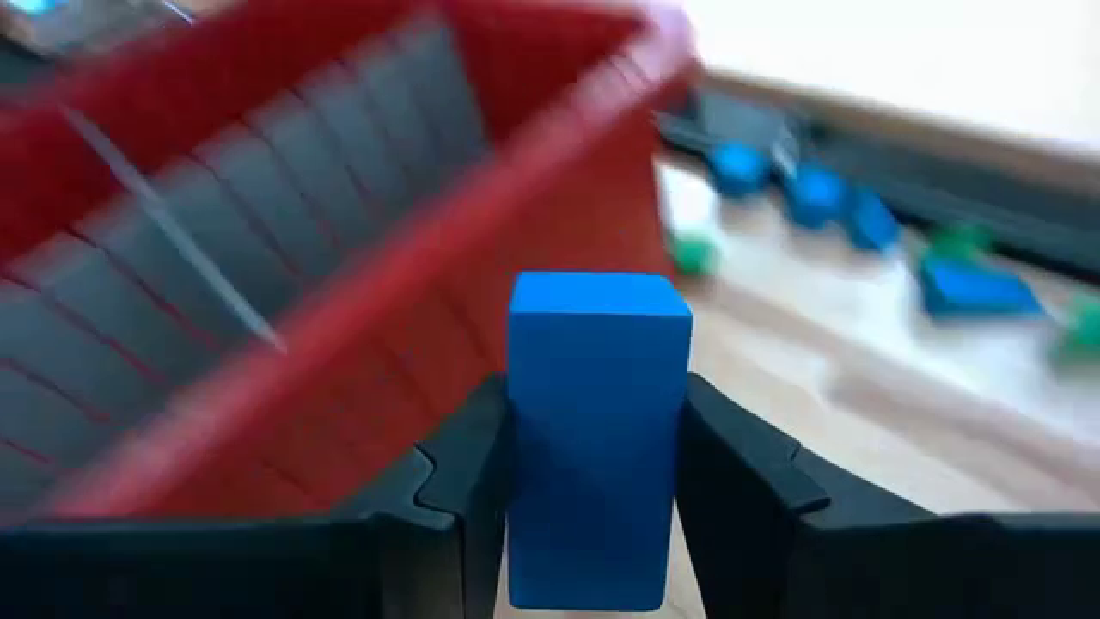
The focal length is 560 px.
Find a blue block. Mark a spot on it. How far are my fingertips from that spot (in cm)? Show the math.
Where the fingertips would meet: pixel (602, 406), depth ≈ 10.9 cm
Blue block: pixel (739, 164), depth ≈ 43.0 cm
Ahead = object depth − fingertip depth = 43.0 − 10.9 = 32.1 cm
Right of the fingertips ≈ 13.8 cm
Down from the fingertips ≈ -13.2 cm
Straight-line distance = √(ahead² + right² + down²) = √(32.1² + 13.8² + (-13.2)²) = 37.4 cm
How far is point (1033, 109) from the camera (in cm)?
37.5
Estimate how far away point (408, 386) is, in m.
0.22
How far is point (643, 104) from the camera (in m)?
0.22
